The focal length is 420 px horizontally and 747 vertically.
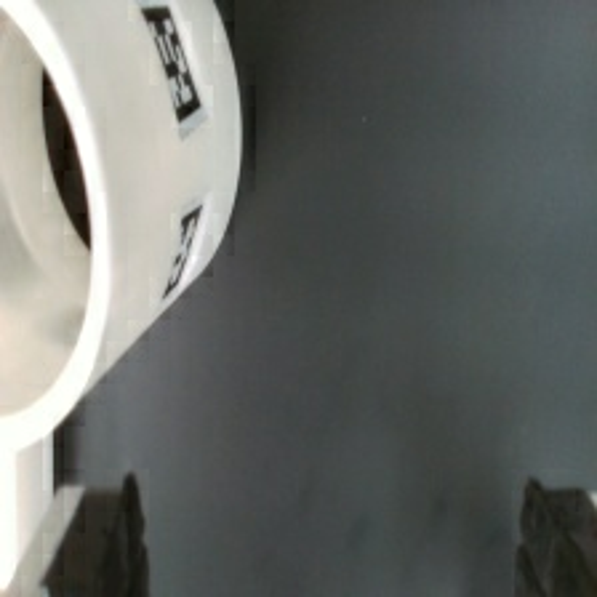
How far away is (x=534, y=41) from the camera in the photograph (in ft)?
0.58

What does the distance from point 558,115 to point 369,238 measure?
0.284 feet

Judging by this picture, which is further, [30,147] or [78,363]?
[30,147]

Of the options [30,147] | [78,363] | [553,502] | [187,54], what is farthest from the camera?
[30,147]

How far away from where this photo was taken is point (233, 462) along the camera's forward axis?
211 mm

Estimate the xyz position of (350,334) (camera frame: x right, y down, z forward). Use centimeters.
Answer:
(2.3, 1.1, 20.0)

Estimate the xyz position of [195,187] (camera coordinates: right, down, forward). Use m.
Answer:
(-0.034, -0.019, 0.136)

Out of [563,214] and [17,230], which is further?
[563,214]

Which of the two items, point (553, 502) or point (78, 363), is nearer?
point (553, 502)

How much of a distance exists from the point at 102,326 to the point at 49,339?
2.09 inches

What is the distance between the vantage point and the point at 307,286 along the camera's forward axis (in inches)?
7.71

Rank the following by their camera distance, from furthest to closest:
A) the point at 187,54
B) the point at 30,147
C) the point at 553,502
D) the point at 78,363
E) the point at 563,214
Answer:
the point at 563,214 > the point at 30,147 > the point at 187,54 > the point at 78,363 > the point at 553,502

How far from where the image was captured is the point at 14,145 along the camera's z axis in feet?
0.52

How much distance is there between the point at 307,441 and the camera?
210mm

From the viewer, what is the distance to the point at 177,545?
8.61 inches

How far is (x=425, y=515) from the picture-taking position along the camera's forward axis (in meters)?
0.22

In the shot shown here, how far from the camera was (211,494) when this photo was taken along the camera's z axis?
214mm

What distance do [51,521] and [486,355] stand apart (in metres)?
0.18

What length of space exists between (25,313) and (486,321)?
18.9 cm

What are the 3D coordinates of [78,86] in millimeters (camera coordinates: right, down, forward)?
(-46, -24, 86)

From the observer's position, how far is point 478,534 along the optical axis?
221 millimetres

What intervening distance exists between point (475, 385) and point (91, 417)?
0.613 feet
